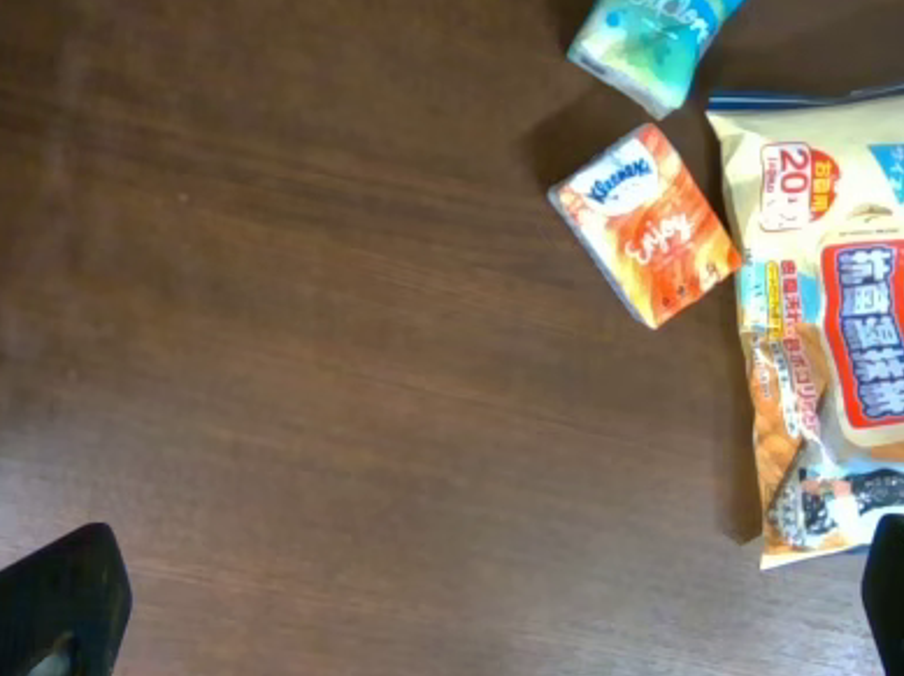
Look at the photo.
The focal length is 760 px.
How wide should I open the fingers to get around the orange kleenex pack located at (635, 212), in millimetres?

About 53 millimetres.

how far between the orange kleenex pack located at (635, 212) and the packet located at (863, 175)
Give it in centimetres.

About 10.1 centimetres.

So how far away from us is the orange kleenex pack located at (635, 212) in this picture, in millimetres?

About 320 millimetres.

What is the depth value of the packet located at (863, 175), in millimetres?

About 325 millimetres.

